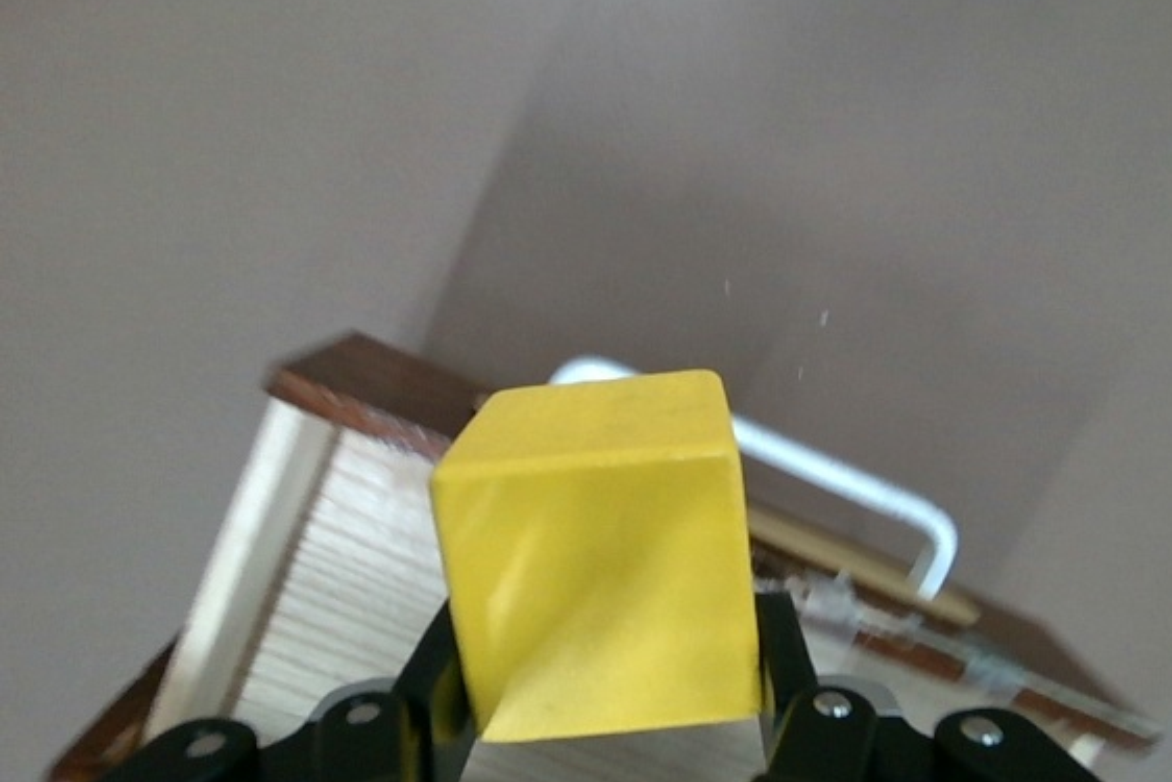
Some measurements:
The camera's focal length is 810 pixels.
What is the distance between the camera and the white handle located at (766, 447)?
It's roughly 28.8 cm from the lens.
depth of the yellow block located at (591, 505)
12.0 cm from the camera.
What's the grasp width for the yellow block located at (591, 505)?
roughly 4.6 cm
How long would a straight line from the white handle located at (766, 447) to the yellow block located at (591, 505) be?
approx 17.5 cm
